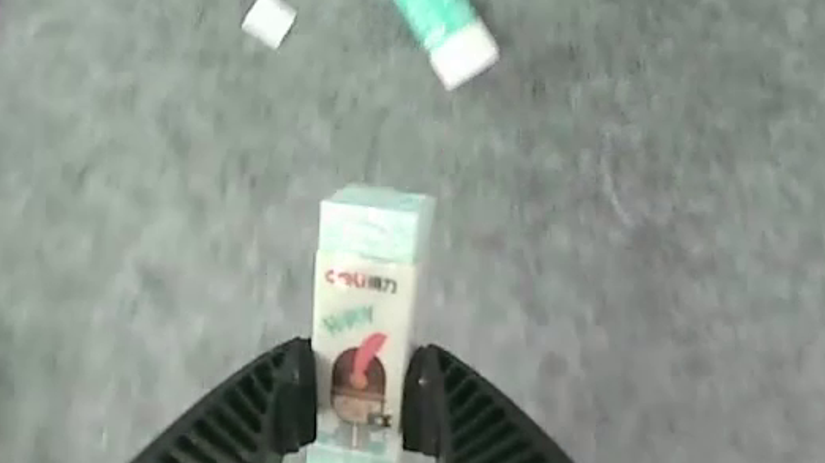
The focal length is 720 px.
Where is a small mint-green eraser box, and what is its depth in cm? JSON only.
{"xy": [370, 282], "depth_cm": 12.2}
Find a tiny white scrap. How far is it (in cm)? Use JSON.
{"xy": [269, 16], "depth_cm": 24.3}
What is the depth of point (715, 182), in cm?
25.1
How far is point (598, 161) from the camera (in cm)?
25.0
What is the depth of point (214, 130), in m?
0.25
